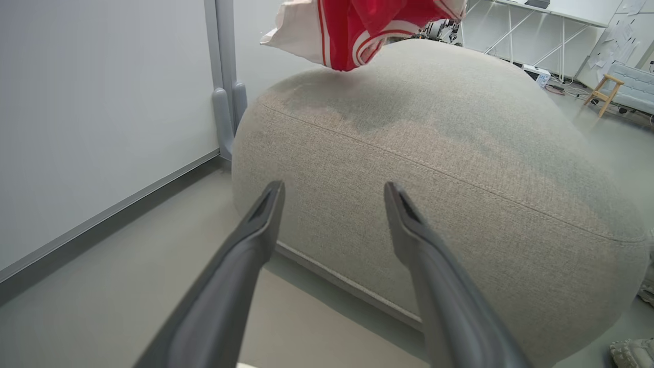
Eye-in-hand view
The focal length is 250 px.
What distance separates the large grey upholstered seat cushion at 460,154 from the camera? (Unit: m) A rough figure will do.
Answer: 0.28m
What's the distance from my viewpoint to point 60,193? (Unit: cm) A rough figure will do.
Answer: 38cm
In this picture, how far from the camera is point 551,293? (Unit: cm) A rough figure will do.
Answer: 25cm
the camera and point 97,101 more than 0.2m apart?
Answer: Yes
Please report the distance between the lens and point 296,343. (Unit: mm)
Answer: 402mm
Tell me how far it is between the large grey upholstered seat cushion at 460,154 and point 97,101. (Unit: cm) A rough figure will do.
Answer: 53cm
